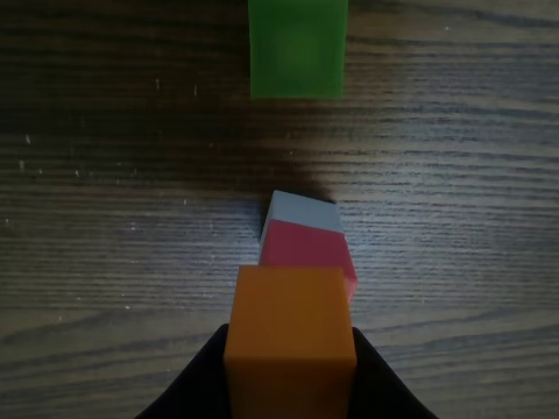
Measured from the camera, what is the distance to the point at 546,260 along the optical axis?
0.522 feet

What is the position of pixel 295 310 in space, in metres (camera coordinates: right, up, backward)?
(0.004, -0.023, -0.086)

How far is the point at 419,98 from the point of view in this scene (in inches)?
5.19

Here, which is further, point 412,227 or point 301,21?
point 412,227

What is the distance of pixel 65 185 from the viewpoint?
145 mm

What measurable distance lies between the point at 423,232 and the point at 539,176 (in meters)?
0.048

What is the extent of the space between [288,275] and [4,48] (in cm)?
12.0

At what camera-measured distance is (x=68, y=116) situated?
5.28 inches

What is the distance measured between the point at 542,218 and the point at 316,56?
116 mm

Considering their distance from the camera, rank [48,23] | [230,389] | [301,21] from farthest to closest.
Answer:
[48,23] > [301,21] > [230,389]

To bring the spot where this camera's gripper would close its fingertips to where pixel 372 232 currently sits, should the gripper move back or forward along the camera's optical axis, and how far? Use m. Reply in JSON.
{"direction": "forward", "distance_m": 0.057}

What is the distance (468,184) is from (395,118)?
41mm

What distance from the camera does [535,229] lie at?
0.153m

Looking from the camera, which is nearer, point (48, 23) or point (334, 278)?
point (334, 278)

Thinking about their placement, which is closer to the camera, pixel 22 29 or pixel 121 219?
pixel 22 29

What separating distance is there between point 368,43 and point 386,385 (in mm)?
105

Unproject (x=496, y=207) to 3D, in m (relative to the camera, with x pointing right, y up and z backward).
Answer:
(0.087, 0.001, -0.149)

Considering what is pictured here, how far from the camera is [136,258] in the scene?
0.519 feet

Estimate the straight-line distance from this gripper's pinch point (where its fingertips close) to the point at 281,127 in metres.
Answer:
0.076

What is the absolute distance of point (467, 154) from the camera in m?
0.140

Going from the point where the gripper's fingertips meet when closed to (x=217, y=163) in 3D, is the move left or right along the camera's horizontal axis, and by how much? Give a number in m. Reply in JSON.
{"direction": "left", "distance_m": 0.025}

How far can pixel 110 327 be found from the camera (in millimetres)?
173

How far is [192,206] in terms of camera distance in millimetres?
149

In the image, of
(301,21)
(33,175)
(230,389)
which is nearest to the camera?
(230,389)

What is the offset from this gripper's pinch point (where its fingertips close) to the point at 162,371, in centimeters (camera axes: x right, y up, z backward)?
(-5.9, -4.4, -8.8)

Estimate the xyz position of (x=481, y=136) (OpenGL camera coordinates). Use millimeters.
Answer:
(74, 27, -137)

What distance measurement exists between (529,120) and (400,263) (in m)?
0.072
